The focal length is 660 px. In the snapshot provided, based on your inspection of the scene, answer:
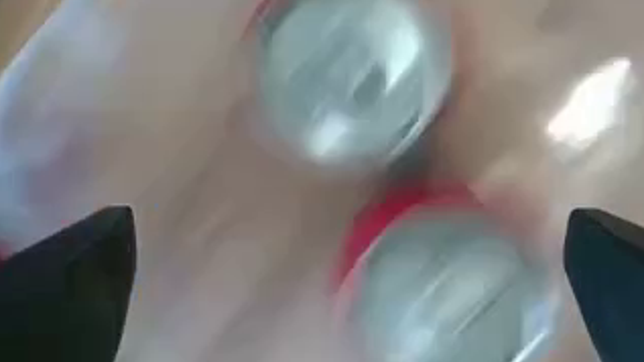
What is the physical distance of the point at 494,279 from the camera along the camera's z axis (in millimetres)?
190

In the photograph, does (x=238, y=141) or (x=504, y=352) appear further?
(x=238, y=141)

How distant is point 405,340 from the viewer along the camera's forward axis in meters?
0.192

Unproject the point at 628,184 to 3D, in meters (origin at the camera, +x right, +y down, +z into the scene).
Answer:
(0.133, 0.001, 0.292)

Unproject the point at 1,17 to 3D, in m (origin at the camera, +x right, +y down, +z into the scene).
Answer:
(-0.159, -0.081, 0.313)

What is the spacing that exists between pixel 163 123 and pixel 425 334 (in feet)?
0.578

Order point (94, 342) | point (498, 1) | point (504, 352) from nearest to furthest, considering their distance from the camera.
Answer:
point (94, 342), point (504, 352), point (498, 1)

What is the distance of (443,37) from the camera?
0.955 feet

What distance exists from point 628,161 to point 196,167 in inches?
7.69

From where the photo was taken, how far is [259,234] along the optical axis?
0.318 metres

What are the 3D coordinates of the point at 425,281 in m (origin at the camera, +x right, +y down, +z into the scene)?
(0.029, 0.028, 0.190)

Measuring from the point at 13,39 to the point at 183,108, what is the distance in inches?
3.70

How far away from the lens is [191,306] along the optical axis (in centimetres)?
32.8

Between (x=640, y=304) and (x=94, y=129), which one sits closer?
(x=640, y=304)

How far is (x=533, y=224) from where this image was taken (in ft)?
0.986

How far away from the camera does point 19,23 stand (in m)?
0.312

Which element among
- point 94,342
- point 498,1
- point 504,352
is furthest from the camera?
point 498,1

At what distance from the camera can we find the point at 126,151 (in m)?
0.318

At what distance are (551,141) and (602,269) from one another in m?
0.205

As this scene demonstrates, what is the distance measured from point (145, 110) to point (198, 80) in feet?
0.100

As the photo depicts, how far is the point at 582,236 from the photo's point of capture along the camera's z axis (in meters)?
0.105

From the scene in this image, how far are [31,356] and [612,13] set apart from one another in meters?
0.276

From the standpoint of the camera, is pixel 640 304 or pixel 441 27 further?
pixel 441 27
